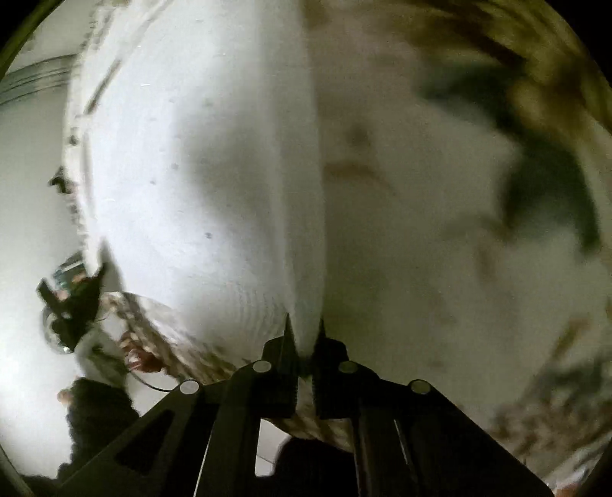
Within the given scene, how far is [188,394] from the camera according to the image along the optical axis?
63mm

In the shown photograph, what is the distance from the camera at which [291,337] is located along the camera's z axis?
0.322ft

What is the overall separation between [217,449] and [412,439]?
0.178ft

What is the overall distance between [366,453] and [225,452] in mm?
37

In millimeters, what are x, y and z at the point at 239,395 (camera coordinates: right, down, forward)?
(-20, 42, 65)

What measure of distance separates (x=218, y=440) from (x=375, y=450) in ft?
0.137

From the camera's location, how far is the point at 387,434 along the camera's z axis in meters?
0.049

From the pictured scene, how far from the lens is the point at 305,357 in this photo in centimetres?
9.0

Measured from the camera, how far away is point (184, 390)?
64 mm

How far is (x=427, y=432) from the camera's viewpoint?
4.8 cm

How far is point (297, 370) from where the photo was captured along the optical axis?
0.268ft

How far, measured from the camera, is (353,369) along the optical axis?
0.250 ft

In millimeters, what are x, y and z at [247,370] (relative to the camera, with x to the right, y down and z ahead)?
(-20, 38, 76)
